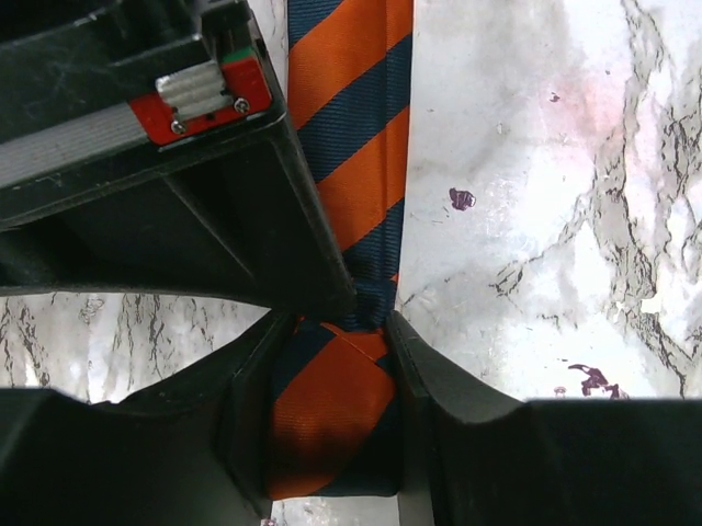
Q1. Depth check: which is nearer the camera, pixel (342,232) or the red-and-green tag at pixel (250,87)?
A1. The red-and-green tag at pixel (250,87)

Q2. Quick one: pixel (630,70) or pixel (274,193), which is farther out from the camera?
A2. Pixel (630,70)

Q3. What is the depth value of pixel (582,372)? Use millimeters.
A3. 150 mm

